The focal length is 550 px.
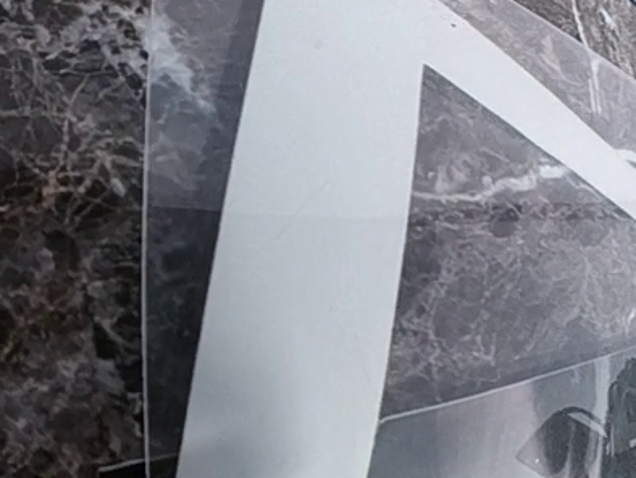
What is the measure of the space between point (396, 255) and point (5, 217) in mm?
91

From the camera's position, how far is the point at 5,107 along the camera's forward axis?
0.292 ft

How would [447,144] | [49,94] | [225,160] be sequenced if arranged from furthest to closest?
1. [447,144]
2. [225,160]
3. [49,94]

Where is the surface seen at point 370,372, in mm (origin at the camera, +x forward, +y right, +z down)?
(131, 13, 32)

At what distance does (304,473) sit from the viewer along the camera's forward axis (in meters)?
0.118

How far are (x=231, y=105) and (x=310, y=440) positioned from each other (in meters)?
0.076

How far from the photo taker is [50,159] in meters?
0.094

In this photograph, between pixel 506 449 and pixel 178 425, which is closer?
pixel 178 425

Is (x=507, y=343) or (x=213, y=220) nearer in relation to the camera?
(x=213, y=220)

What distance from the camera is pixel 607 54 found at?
23.1 cm

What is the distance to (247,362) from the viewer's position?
11.3cm

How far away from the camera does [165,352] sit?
10.4cm

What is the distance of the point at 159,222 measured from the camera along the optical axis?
10.5 cm

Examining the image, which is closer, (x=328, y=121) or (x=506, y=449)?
(x=328, y=121)

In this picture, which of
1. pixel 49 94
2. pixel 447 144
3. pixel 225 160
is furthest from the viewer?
pixel 447 144

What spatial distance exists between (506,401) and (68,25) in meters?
0.156

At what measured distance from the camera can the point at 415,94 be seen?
148 mm

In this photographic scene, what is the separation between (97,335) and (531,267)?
0.136 metres

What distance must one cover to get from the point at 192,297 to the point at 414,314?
0.060m

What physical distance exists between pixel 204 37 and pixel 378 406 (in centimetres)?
9.5

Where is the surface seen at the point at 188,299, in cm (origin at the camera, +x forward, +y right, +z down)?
(10.7, -2.6, 1.2)

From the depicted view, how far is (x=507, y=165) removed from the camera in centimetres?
17.1

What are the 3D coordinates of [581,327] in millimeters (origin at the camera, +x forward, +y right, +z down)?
(192, 100, 32)
